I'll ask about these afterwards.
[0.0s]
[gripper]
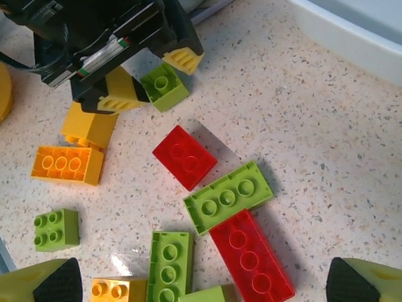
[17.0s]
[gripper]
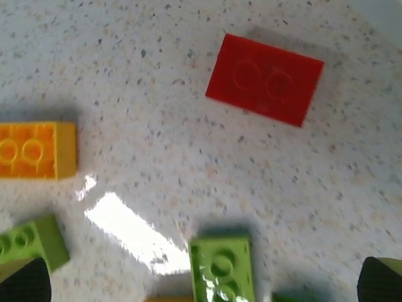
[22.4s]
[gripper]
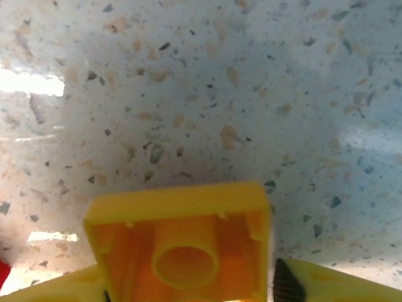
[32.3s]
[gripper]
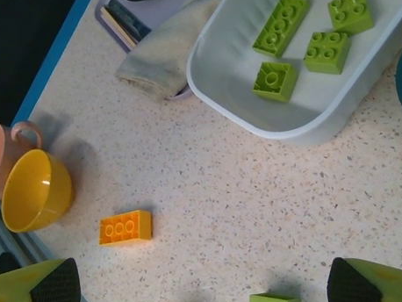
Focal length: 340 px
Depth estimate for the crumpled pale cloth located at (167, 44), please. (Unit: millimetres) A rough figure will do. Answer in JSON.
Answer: {"answer_mm": 402}
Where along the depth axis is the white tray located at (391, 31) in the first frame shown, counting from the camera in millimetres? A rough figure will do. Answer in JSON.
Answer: {"answer_mm": 264}
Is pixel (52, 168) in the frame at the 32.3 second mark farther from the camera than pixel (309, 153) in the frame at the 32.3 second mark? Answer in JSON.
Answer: {"answer": true}
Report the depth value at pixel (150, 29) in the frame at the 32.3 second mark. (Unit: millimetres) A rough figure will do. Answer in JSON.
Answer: {"answer_mm": 491}
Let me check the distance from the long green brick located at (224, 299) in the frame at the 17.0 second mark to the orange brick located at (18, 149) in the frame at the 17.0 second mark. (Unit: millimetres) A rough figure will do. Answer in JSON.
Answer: {"answer_mm": 138}
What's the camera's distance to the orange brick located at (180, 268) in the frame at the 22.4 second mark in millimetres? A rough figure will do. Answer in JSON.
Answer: {"answer_mm": 68}
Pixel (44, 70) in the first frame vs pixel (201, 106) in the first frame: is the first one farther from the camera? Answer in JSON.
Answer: {"answer": false}
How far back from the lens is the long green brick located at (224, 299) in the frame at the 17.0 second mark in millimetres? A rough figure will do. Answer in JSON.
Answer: {"answer_mm": 181}
